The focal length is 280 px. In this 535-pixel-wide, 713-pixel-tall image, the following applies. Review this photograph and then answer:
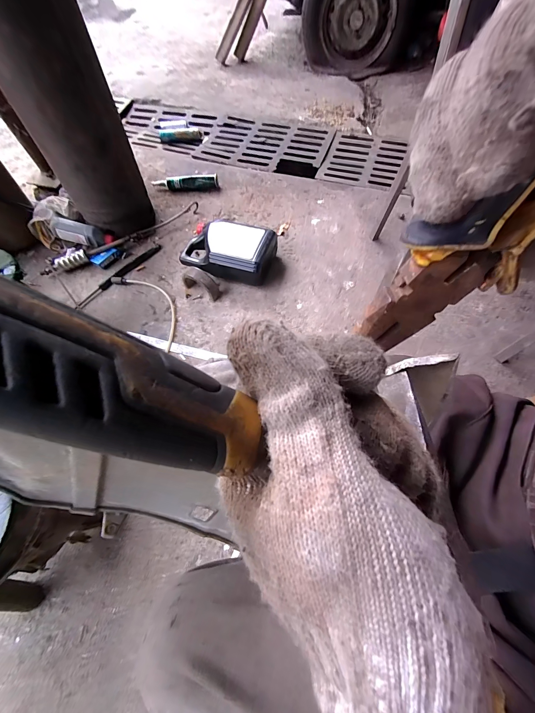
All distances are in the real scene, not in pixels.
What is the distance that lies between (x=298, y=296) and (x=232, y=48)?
6.127 ft

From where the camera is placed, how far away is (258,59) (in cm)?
182.0

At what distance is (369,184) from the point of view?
1.231 metres

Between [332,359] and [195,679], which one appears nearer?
[332,359]

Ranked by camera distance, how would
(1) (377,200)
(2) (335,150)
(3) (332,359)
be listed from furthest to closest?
(2) (335,150)
(1) (377,200)
(3) (332,359)

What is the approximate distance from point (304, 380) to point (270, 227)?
3.808 feet

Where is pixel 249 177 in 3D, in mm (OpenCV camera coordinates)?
(-82, -797, 1257)

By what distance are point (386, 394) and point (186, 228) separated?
1.173 metres

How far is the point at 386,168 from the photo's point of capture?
1.281 meters

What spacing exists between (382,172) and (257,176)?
563 mm

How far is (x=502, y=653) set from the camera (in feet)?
0.745

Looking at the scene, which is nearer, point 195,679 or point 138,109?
point 195,679

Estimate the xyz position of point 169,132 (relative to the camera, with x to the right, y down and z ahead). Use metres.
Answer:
(-0.515, -1.174, 1.481)

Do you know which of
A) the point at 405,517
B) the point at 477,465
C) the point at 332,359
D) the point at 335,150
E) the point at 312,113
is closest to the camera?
the point at 405,517

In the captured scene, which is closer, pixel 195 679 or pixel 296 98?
pixel 195 679

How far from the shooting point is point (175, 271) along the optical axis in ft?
3.370

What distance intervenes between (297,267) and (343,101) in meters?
1.255

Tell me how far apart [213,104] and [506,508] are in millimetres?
2064

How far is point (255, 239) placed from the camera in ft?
3.194

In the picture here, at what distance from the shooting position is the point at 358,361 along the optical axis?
0.311 ft

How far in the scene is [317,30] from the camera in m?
1.532

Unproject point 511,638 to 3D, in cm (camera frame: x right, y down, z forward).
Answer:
(20.2, 23.4, 23.4)

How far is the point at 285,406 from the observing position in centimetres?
8.0
